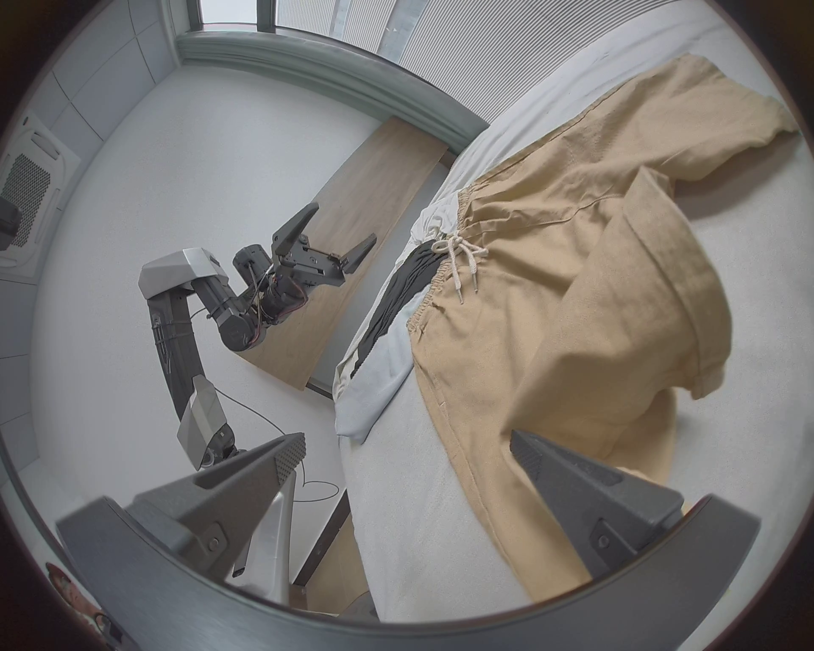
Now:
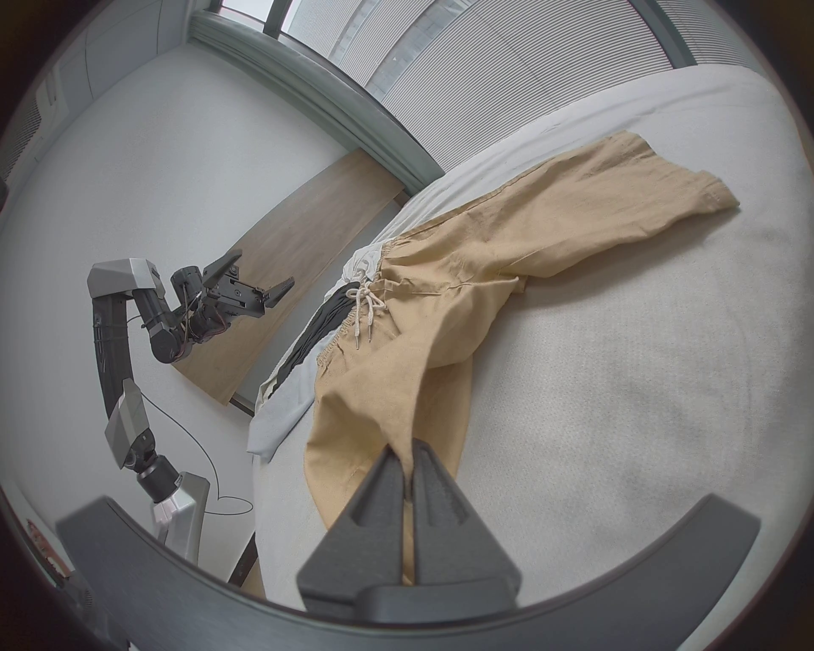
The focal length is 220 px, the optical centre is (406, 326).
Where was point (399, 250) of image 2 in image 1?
[485, 191]
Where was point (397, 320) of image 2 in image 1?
[516, 257]
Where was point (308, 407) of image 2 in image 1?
[405, 377]
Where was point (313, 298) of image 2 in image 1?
[377, 272]
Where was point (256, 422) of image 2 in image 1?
[342, 402]
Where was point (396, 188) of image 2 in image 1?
[440, 149]
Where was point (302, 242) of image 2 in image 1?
[356, 218]
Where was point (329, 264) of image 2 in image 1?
[388, 235]
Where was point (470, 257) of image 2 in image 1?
[607, 168]
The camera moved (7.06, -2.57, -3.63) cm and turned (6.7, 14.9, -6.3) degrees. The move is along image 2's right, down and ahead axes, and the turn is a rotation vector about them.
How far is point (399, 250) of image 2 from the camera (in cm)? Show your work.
Same point in image 1: (485, 191)
Lens distortion: too large to triangulate
Estimated depth ≈ 34.8 cm
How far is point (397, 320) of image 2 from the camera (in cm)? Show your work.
Same point in image 1: (516, 257)
Lens distortion: too large to triangulate
Estimated depth ≈ 25.8 cm
